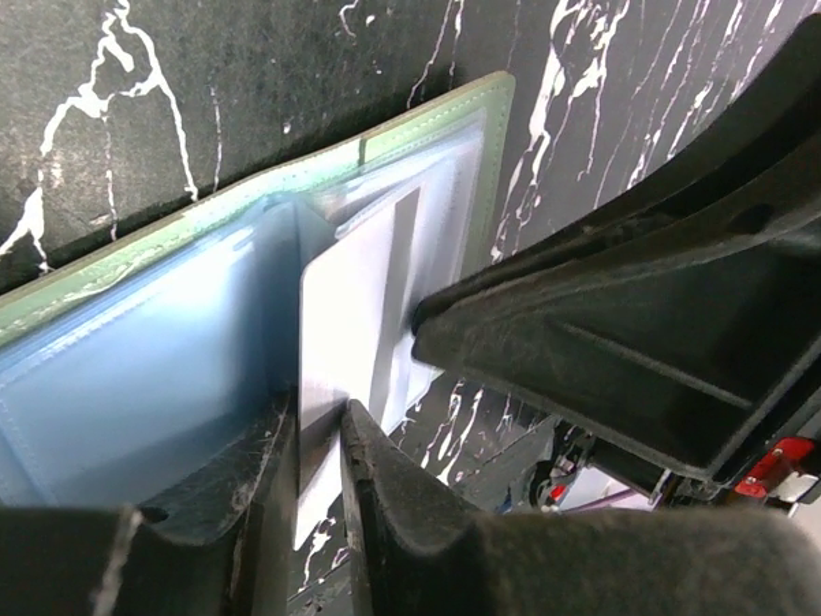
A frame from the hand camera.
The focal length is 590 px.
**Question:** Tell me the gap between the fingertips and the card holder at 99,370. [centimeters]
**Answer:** 5.6 centimeters

